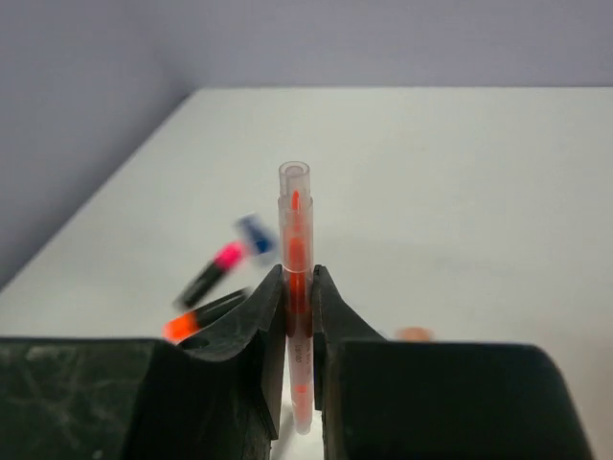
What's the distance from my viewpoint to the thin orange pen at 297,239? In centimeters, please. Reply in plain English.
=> The thin orange pen at 297,239 is at a depth of 10.7 centimeters.
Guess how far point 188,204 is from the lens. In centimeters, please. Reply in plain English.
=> The camera sees point 188,204 at a depth of 60.3 centimeters.
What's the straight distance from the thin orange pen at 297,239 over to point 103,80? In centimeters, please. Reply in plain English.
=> The actual distance between the thin orange pen at 297,239 and point 103,80 is close to 82.6 centimeters.
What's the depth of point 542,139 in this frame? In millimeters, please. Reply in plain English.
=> The range from the camera to point 542,139 is 455 millimeters.
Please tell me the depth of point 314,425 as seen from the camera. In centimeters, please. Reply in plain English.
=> Looking through the camera, point 314,425 is about 33.6 centimeters away.
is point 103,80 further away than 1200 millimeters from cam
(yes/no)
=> no
